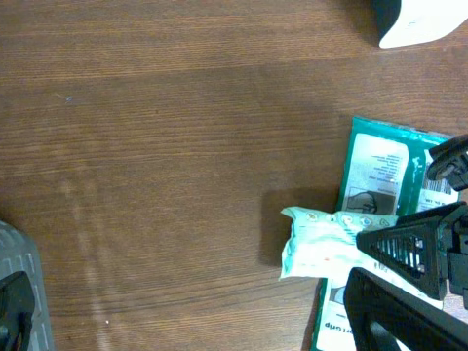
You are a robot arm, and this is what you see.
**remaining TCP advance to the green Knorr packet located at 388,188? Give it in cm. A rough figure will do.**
Approx. 24 cm.

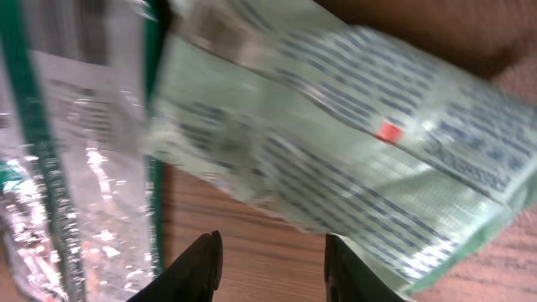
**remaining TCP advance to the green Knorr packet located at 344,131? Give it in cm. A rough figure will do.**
Approx. 1 cm.

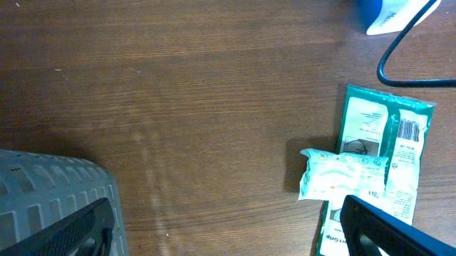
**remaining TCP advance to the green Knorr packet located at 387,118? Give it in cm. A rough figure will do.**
Approx. 26 cm.

